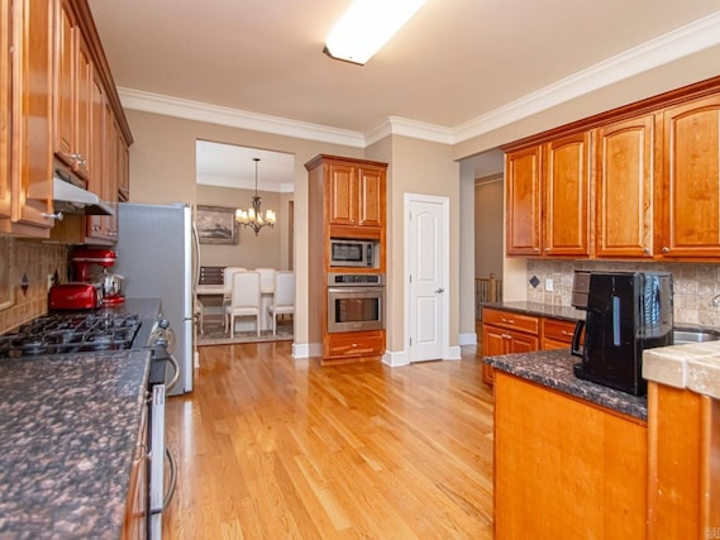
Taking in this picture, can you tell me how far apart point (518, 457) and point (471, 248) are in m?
4.60

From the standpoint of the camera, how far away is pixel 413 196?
480cm

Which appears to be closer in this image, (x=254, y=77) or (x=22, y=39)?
(x=22, y=39)

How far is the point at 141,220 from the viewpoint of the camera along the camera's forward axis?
3.33 metres

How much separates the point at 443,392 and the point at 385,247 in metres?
1.85

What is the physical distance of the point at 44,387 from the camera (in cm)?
114

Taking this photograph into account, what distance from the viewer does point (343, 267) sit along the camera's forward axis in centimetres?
466

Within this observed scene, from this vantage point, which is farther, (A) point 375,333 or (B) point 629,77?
(A) point 375,333

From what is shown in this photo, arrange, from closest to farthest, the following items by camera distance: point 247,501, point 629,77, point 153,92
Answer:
point 247,501 → point 629,77 → point 153,92

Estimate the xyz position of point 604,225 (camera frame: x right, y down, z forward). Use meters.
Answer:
(1.78, -0.32, 2.95)

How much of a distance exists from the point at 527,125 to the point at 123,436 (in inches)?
168

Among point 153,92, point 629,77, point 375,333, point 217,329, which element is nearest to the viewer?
point 629,77

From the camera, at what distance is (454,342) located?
5080mm

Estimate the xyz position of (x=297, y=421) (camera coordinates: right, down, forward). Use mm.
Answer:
(-454, 1116, 2992)

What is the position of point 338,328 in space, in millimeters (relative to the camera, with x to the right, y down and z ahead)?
(-240, 656, 4588)

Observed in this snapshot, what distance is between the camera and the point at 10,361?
1.41 metres

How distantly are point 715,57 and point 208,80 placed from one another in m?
3.89

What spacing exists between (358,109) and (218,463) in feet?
11.8

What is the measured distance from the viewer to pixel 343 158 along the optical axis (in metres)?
4.57

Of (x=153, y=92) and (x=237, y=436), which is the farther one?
(x=153, y=92)

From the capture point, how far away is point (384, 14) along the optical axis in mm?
2504

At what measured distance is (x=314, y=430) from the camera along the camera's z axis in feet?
9.31

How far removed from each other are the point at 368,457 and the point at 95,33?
2.74 metres
